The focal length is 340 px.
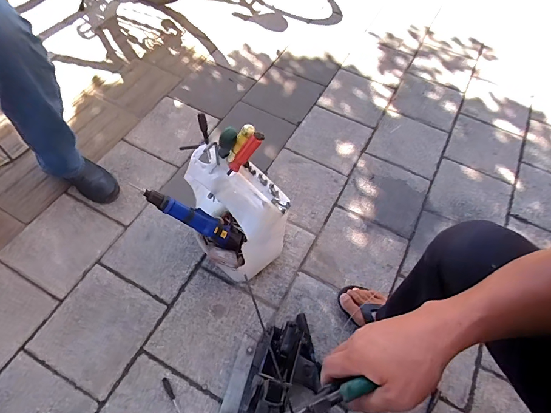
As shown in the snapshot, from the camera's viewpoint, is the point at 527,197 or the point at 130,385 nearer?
the point at 130,385

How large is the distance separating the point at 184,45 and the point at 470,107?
3.835ft

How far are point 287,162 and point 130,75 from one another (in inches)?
27.84

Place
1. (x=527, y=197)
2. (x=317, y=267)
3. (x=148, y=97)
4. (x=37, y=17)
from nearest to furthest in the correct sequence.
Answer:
(x=317, y=267)
(x=527, y=197)
(x=148, y=97)
(x=37, y=17)

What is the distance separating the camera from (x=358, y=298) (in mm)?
867

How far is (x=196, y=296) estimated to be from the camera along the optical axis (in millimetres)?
897

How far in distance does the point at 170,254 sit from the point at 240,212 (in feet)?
1.228

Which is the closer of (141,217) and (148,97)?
(141,217)

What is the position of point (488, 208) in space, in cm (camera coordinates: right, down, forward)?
(68.5, 0.5, 108.2)

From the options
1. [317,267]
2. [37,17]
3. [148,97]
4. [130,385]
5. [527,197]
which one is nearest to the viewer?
[130,385]

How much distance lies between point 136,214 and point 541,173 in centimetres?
134.0

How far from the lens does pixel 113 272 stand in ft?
3.001

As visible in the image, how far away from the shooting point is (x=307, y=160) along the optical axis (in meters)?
1.146

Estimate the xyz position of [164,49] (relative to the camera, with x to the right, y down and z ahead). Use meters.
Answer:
(-0.449, -0.637, 1.368)

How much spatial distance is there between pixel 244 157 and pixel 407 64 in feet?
3.646

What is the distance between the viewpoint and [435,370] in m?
0.336

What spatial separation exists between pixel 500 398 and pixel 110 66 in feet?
5.314

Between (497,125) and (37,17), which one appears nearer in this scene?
(497,125)

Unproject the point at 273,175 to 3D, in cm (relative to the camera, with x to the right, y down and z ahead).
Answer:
(-0.5, -10.0, 110.0)

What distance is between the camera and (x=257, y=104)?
123.7cm

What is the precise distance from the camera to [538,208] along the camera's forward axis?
1084mm

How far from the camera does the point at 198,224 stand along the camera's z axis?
855mm

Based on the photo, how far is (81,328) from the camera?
2.758 ft
